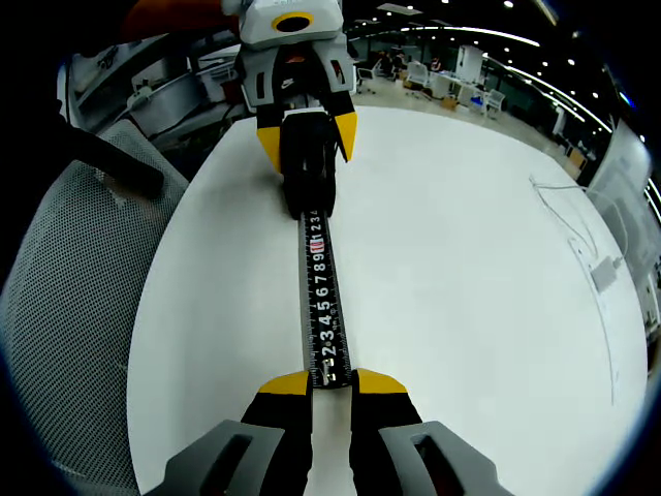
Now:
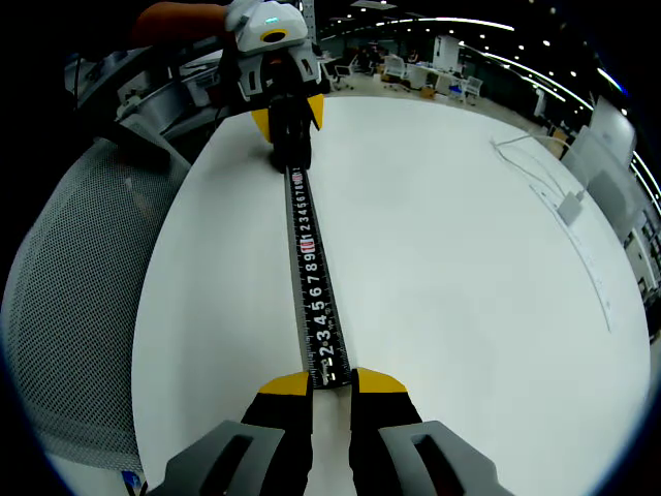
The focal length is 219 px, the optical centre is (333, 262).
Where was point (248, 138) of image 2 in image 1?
[256, 153]
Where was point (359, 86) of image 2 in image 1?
[381, 91]
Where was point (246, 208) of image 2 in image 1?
[244, 273]
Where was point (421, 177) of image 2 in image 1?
[467, 242]
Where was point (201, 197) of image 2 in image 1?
[192, 241]
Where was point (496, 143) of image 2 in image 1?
[537, 184]
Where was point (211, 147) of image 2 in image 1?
[212, 161]
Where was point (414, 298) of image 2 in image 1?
hidden
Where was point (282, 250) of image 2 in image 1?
[289, 352]
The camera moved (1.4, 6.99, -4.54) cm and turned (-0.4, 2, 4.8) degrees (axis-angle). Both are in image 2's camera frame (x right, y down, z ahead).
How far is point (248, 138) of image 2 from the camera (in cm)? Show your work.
Same point in image 1: (256, 153)
Lens distortion: too large to triangulate
Depth by eye ≈ 31.3 cm
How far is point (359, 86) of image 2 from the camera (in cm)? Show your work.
Same point in image 1: (381, 91)
Lens distortion: too large to triangulate
Depth by eye ≈ 287.3 cm
